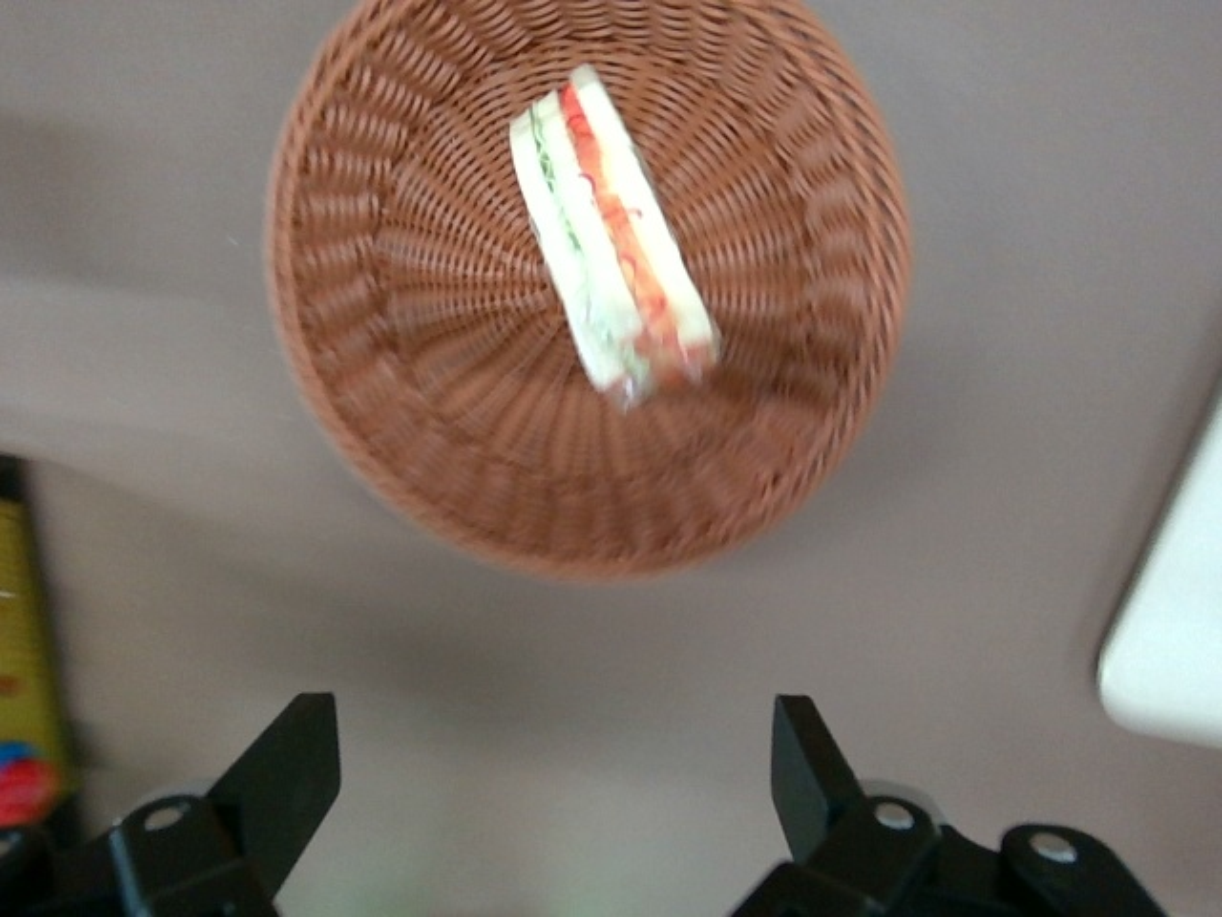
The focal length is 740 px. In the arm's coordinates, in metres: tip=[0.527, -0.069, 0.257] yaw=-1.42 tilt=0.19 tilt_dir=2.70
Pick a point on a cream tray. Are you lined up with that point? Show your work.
Cream tray: at (1169, 633)
Going straight down, the gripper lands at: (640, 419)
Gap right in the image ≈ 0.303 m
Gap up in the image ≈ -0.124 m
Image right, in the arm's axes = (cos(yaw), sin(yaw)) = (cos(-1.42), sin(-1.42)) = (0.150, -0.989)
Image up, in the arm's axes = (-sin(yaw), cos(yaw)) = (0.989, 0.150)
Move = gap right * image right + gap up * image up = 0.303 * (0.150, -0.989) + (-0.124) * (0.989, 0.150) = (-0.077, -0.318) m
Target = tip + move = (0.527, -0.069) + (-0.077, -0.318) = (0.450, -0.387) m
Length of the move = sqrt((-0.077)^2 + (-0.318)^2) = 0.327 m
Lined up (within 0.02 m)? 0.327 >= 0.02, so no
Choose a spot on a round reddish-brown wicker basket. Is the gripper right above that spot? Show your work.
Round reddish-brown wicker basket: at (384, 383)
Going straight down, the gripper lands at: (640, 419)
Gap right in the image ≈ -0.134 m
Gap up in the image ≈ 0.020 m
Image right, in the arm's axes = (cos(yaw), sin(yaw)) = (cos(-1.42), sin(-1.42)) = (0.150, -0.989)
Image up, in the arm's axes = (-sin(yaw), cos(yaw)) = (0.989, 0.150)
Move = gap right * image right + gap up * image up = -0.134 * (0.150, -0.989) + 0.020 * (0.989, 0.150) = (0.000, 0.136) m
Target = tip + move = (0.527, -0.069) + (0.000, 0.136) = (0.527, 0.067) m
Length of the move = sqrt(0.000^2 + 0.136^2) = 0.136 m
Lined up (within 0.02 m)? 0.136 >= 0.02, so no
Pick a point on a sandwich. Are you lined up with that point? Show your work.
Sandwich: at (608, 237)
Going straight down, the gripper lands at: (640, 419)
Gap right in the image ≈ -0.006 m
Gap up in the image ≈ 0.095 m
Image right, in the arm's axes = (cos(yaw), sin(yaw)) = (cos(-1.42), sin(-1.42)) = (0.150, -0.989)
Image up, in the arm's axes = (-sin(yaw), cos(yaw)) = (0.989, 0.150)
Move = gap right * image right + gap up * image up = -0.006 * (0.150, -0.989) + 0.095 * (0.989, 0.150) = (0.093, 0.020) m
Target = tip + move = (0.527, -0.069) + (0.093, 0.020) = (0.620, -0.049) m
Length of the move = sqrt(0.093^2 + 0.020^2) = 0.095 m
Lined up (within 0.02 m)? 0.095 >= 0.02, so no
